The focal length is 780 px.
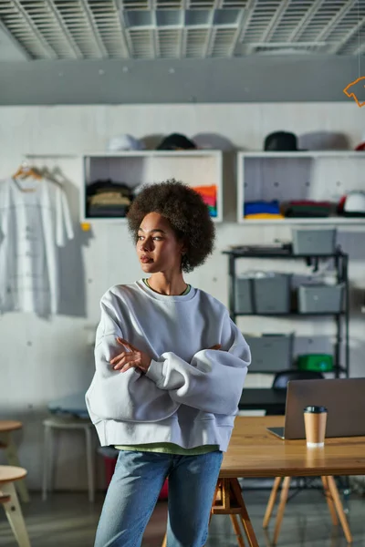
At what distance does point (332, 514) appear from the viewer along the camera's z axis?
451 centimetres

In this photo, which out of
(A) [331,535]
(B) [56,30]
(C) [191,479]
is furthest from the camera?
(B) [56,30]

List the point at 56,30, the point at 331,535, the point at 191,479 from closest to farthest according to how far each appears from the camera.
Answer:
the point at 191,479, the point at 331,535, the point at 56,30

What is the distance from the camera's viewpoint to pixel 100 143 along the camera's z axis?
573cm

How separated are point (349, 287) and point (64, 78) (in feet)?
8.67

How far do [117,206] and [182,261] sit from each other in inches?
128

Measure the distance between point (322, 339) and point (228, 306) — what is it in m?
0.73

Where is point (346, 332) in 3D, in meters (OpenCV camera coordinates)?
(1.17, 0.42, 5.58)

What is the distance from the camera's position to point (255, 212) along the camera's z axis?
5473 mm

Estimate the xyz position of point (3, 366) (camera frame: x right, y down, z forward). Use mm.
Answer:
(-1324, 684, 5746)

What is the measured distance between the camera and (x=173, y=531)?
202 cm

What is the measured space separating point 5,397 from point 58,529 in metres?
1.42

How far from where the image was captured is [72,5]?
486cm

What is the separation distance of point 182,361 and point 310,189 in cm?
393

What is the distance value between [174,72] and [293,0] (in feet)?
4.18

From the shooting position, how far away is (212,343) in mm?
2125

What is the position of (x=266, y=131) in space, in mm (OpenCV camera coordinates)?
(621, -1044, 5727)

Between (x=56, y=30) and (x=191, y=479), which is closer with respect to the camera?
(x=191, y=479)

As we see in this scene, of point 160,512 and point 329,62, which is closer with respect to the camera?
point 160,512

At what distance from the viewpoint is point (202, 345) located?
2.11m

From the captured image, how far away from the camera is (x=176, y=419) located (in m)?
2.00

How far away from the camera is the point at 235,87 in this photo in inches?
230

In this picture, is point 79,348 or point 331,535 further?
point 79,348
